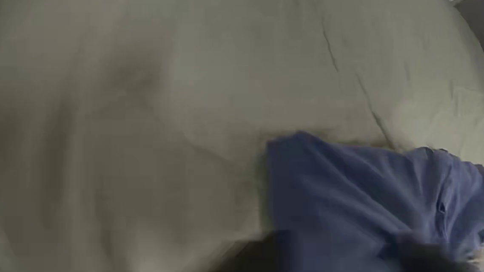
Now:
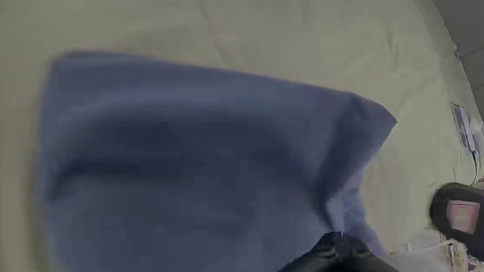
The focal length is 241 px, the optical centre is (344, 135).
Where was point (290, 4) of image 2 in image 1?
[399, 73]
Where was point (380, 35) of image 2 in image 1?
[446, 87]
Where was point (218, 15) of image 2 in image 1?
[369, 91]
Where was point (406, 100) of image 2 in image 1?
[463, 142]
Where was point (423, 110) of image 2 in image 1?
[473, 148]
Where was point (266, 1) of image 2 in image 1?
[388, 74]
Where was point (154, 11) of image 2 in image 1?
[336, 89]
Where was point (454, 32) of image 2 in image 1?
out of view
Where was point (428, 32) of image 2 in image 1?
[474, 72]
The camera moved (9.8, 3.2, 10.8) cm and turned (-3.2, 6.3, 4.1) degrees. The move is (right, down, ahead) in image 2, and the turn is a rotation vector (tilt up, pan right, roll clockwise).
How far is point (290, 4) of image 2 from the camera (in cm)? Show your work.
Same point in image 1: (399, 73)
Lens distortion: too large to triangulate
Estimated depth ≈ 24.3 cm
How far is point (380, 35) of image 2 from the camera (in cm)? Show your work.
Same point in image 1: (446, 87)
Lens distortion: too large to triangulate
Estimated depth ≈ 41.2 cm
